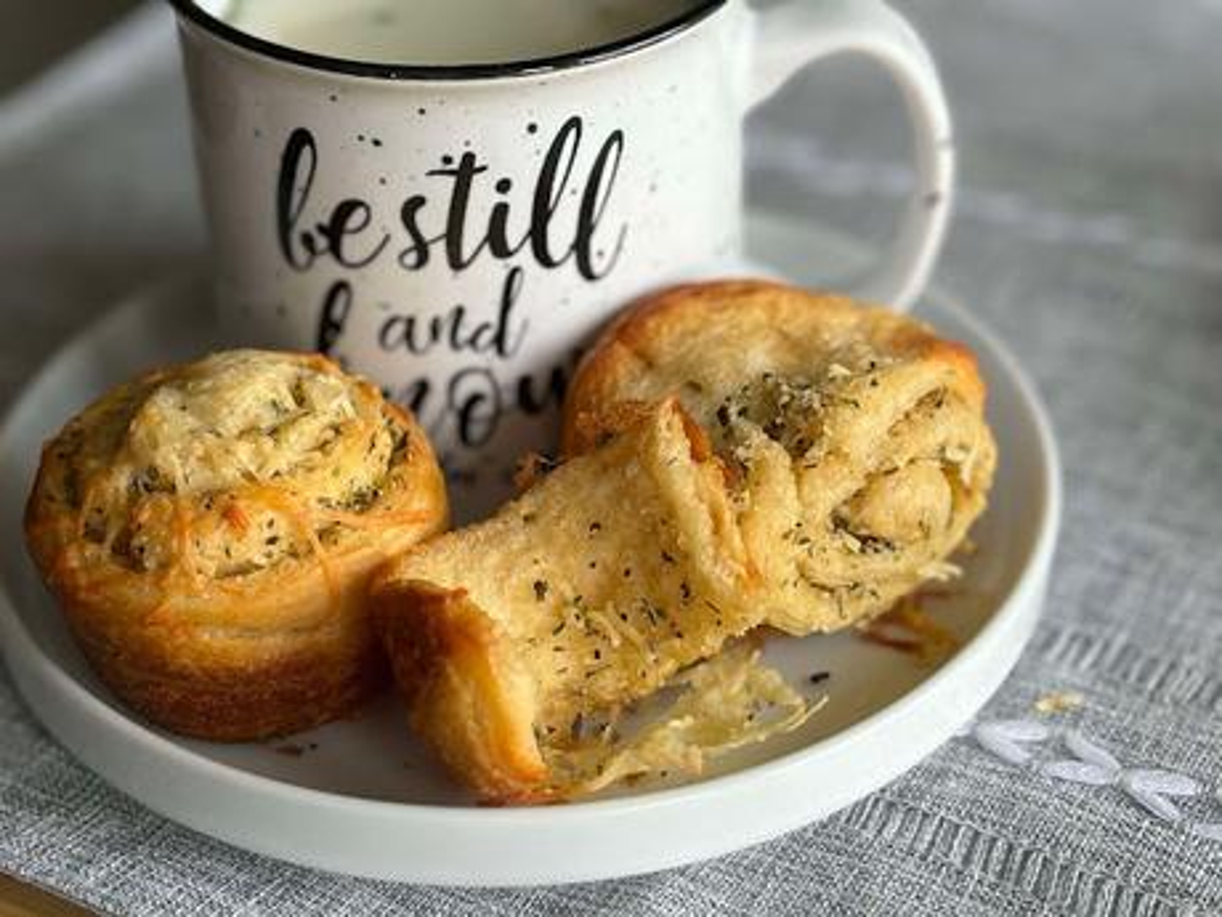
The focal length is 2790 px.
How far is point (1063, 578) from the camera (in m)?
0.488
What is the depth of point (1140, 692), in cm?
45.9
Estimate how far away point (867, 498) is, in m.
0.436
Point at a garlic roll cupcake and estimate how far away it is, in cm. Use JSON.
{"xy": [235, 538], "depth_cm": 42.0}
